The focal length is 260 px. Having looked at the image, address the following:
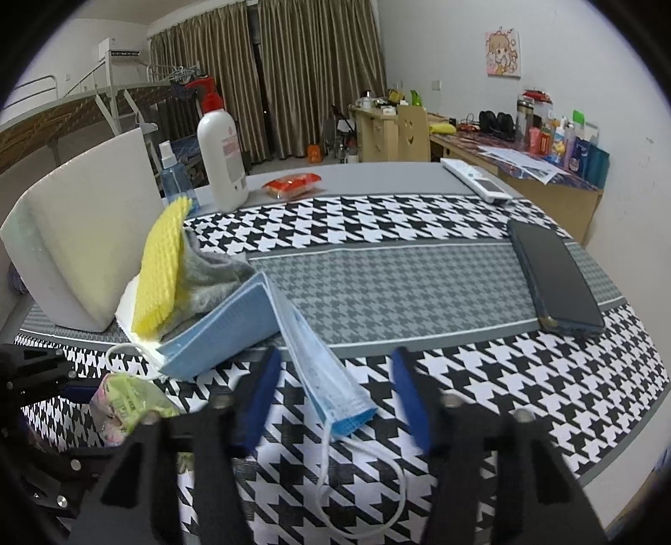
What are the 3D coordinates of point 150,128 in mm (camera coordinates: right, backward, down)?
(-1425, -1308, -1211)

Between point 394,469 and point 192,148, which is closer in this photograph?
point 394,469

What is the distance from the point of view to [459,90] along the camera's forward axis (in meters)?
1.242

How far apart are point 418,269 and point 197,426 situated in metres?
0.194

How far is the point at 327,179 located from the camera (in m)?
0.389

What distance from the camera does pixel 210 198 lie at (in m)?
0.390

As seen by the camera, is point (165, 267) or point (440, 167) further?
point (440, 167)

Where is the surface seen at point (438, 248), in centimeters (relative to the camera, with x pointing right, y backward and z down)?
(9.7, -23.1, -3.6)

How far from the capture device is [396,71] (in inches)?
86.63

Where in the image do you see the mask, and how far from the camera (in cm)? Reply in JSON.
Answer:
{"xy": [323, 369], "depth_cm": 11.5}

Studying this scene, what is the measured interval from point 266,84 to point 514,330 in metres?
3.878

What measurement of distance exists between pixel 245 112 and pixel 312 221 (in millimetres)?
3712

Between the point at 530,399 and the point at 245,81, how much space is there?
4015 mm

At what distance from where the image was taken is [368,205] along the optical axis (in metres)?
0.308

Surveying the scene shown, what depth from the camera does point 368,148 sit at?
7.542 ft

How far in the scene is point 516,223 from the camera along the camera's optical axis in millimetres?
242

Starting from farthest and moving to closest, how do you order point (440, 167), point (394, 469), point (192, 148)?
point (192, 148) > point (440, 167) > point (394, 469)

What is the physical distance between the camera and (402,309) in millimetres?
178
